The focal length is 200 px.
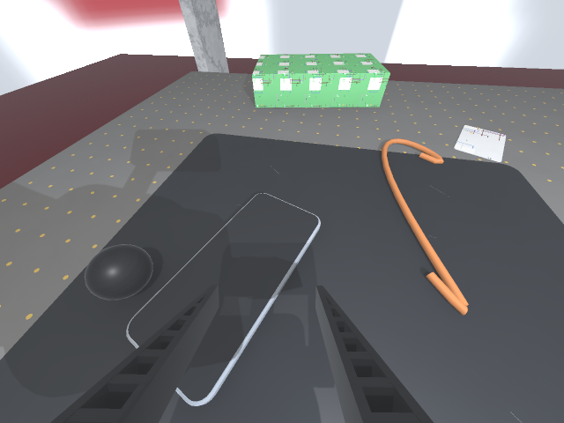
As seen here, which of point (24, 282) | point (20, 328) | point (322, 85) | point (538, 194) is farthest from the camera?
point (322, 85)

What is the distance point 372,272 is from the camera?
0.553 ft

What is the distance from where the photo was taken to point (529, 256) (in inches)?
6.92

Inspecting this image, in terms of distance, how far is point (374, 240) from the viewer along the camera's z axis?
0.19 metres

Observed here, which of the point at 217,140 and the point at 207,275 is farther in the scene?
the point at 217,140

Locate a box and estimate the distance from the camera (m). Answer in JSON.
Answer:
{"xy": [319, 80], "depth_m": 0.348}

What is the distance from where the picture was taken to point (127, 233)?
20.0 centimetres

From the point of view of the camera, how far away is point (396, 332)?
0.460 feet

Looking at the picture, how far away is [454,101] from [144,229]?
0.55 m

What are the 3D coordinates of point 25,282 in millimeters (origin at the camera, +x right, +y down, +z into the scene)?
(-214, 59, 170)

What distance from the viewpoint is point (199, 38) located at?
53.17 inches

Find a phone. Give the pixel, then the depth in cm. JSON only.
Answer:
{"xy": [243, 281], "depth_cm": 15.7}

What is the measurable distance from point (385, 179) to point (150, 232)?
0.867 ft

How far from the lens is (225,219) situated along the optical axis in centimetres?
20.8

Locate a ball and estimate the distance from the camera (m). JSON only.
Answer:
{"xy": [118, 271], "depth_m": 0.136}

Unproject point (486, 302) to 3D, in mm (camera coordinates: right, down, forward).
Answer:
(152, 68, 152)

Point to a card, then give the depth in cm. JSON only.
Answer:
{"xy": [481, 143], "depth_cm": 29.2}

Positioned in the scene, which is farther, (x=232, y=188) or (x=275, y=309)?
(x=232, y=188)

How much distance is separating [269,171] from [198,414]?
222mm

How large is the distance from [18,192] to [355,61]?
54.3 cm

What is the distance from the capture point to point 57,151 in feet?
6.21
